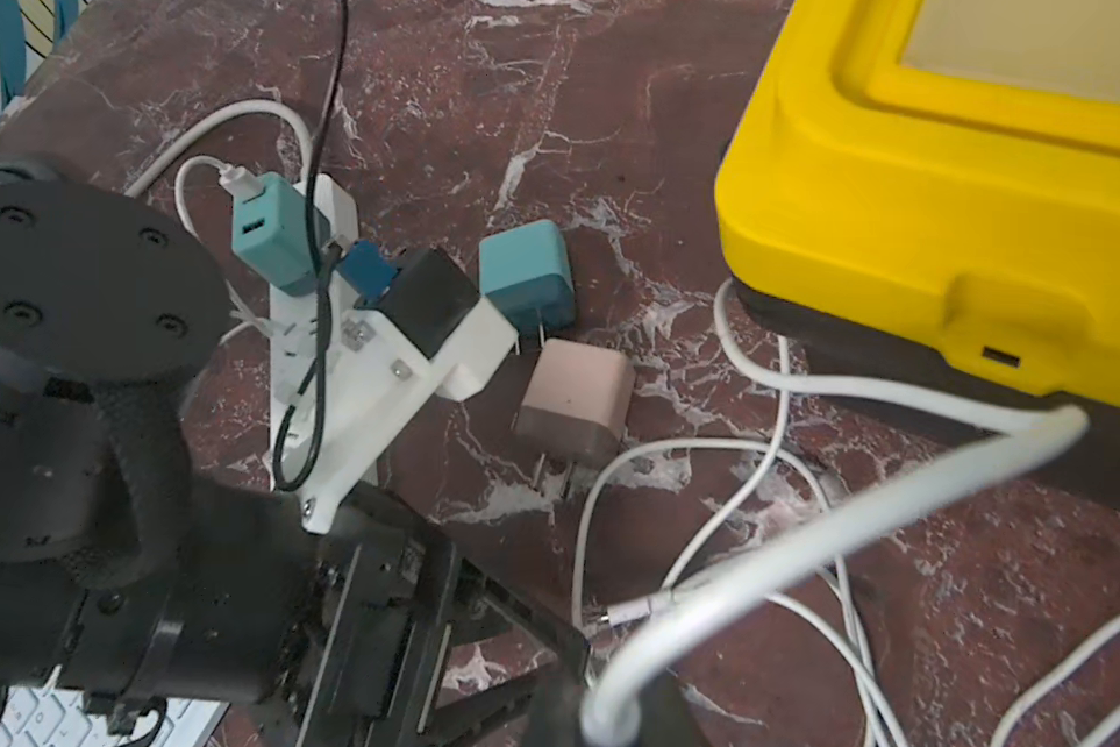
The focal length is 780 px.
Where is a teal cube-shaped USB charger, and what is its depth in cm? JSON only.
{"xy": [522, 258], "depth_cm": 37.3}
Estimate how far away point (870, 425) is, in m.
0.32
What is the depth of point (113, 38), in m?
0.62
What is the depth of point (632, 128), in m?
0.43
